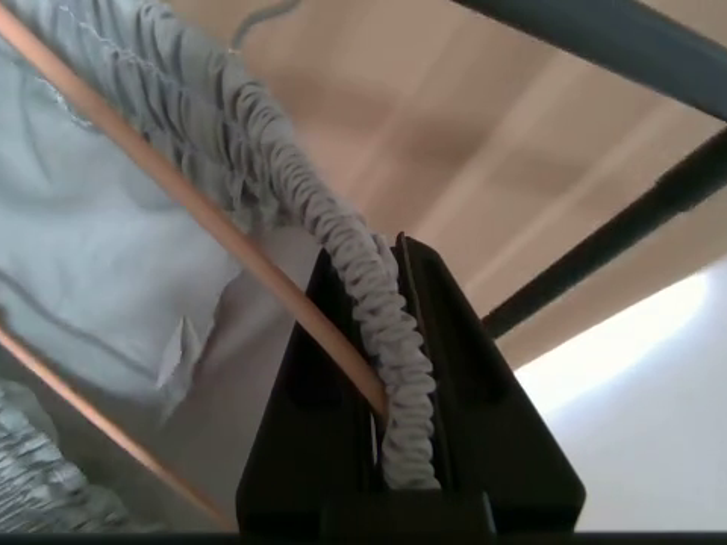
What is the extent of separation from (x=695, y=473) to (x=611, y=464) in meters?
0.17

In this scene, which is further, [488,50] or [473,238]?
[473,238]

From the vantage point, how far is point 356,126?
0.63 m

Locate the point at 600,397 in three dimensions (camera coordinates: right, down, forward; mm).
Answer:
(520, 275, 1108)

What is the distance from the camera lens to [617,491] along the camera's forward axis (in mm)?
1066

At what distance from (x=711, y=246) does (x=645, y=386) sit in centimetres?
30.5

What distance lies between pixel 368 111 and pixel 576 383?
0.86 m

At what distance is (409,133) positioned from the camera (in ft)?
2.17

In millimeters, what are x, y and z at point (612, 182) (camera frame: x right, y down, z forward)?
(429, -155, 871)

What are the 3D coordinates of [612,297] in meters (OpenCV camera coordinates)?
(0.518, 0.052, 1.052)

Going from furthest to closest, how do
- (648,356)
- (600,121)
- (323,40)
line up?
1. (648,356)
2. (600,121)
3. (323,40)

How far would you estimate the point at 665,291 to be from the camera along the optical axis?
1.00 meters

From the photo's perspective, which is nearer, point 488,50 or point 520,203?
point 488,50

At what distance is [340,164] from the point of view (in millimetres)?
691

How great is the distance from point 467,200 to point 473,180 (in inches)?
2.09

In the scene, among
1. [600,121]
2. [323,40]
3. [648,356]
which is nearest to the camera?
[323,40]

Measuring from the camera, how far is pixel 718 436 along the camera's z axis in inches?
35.86

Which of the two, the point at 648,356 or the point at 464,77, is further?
the point at 648,356

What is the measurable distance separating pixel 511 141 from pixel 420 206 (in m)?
0.17

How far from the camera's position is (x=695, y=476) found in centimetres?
93.6

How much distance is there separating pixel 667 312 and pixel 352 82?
0.81m

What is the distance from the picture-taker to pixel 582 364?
1149 millimetres

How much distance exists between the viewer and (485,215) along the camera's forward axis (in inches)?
35.80
